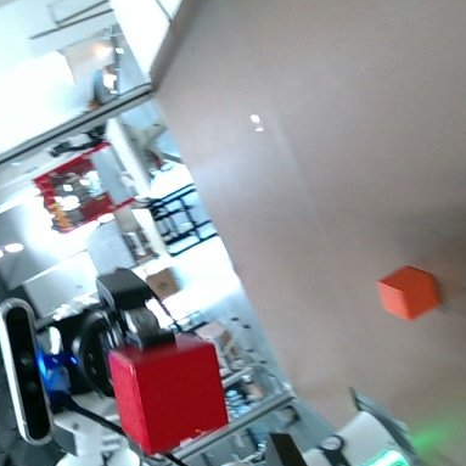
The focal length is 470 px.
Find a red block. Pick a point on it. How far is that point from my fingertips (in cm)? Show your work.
Where the fingertips would meet: at (132, 443), depth ≈ 16.4 cm
Red block: at (167, 385), depth ≈ 21.8 cm
Forward = object depth − fingertip depth = 21.8 − 16.4 = 5.4 cm
Right of the fingertips ≈ 1.2 cm
Down from the fingertips ≈ -0.7 cm
Distance = √(forward² + right² + down²) = √(5.4² + 1.2² + (-0.7)²) = 5.6 cm
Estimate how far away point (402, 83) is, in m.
0.505
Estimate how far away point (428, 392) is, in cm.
77.8
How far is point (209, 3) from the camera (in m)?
0.850
